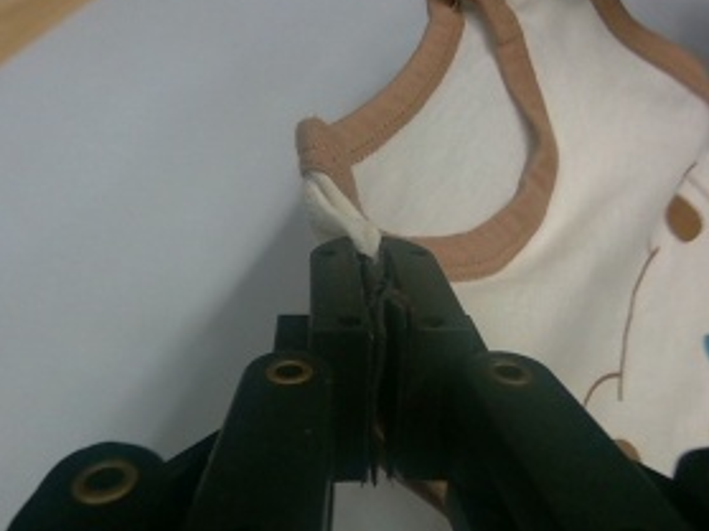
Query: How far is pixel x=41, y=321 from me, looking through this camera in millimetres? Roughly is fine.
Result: ~209 mm.
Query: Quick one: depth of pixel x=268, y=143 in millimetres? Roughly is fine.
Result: ~269 mm.
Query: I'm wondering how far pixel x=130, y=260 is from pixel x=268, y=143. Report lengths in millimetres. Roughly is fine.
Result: ~88 mm.
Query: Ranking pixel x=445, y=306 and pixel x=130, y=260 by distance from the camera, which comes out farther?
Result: Pixel x=130, y=260.
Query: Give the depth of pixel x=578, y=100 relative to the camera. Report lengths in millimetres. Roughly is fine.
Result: ~190 mm.
